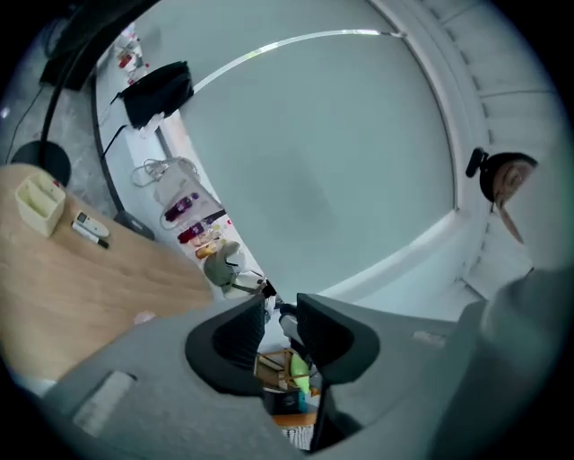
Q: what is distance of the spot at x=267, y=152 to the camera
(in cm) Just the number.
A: 73.8
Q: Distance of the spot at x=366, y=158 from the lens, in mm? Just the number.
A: 749
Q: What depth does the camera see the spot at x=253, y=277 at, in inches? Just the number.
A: 36.2
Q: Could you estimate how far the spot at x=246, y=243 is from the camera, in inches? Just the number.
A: 35.5
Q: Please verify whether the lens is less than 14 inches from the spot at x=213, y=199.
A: No.
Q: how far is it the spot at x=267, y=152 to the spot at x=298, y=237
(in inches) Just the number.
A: 22.4
